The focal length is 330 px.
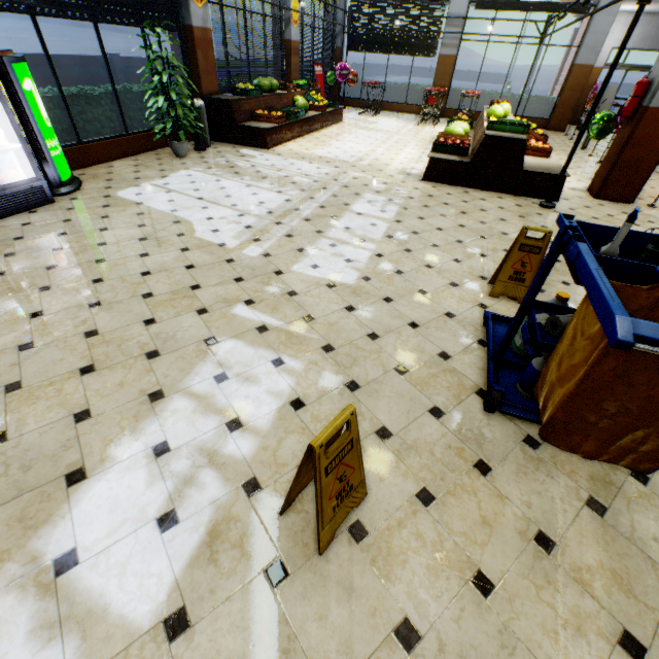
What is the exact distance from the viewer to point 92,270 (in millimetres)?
3502

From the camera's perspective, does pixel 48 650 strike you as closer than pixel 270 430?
Yes

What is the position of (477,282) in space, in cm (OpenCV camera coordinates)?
(170, -54, 379)

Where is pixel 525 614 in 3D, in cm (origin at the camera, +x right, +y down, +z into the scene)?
(89, 130, 150)

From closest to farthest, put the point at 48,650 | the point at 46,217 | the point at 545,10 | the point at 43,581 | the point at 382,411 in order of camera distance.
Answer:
the point at 48,650 < the point at 43,581 < the point at 382,411 < the point at 46,217 < the point at 545,10

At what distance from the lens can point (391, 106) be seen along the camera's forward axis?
51.3 feet

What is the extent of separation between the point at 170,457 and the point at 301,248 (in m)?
2.91

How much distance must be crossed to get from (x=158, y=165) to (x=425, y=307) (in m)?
6.32

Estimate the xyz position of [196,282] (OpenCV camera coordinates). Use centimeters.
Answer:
(-139, -49, 344)

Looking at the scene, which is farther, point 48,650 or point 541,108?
point 541,108

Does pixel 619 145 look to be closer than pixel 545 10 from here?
Yes

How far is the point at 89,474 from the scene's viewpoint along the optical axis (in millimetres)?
1867

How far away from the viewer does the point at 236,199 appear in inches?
213

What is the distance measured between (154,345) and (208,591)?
182cm

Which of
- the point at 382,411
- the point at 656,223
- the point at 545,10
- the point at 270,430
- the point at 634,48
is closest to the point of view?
the point at 270,430

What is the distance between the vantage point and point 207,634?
139 centimetres

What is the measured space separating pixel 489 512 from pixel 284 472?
118 cm

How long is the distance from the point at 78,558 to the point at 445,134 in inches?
370

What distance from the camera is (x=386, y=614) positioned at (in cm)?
147

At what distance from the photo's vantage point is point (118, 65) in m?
14.3

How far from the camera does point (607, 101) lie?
1204cm

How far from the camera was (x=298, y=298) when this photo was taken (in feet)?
10.9

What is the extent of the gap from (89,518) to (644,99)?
30.6 feet
